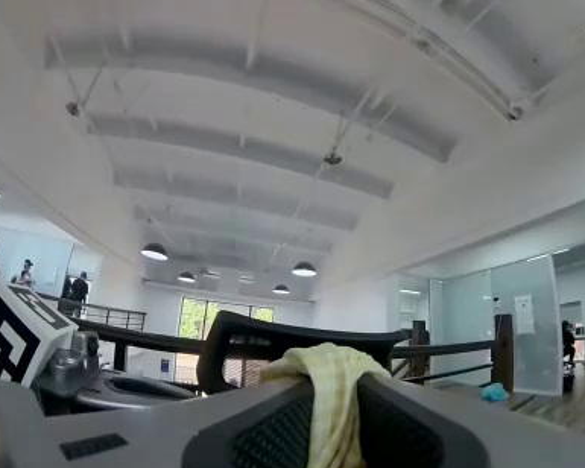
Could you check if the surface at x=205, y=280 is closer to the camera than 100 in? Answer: no
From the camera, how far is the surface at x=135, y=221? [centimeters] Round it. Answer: 544 cm
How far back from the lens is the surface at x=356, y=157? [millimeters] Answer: 3429 mm
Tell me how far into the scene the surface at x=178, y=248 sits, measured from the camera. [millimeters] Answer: 6470 mm
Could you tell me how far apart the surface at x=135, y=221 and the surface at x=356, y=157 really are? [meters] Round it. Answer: 5.31 m
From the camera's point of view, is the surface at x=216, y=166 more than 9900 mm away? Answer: no
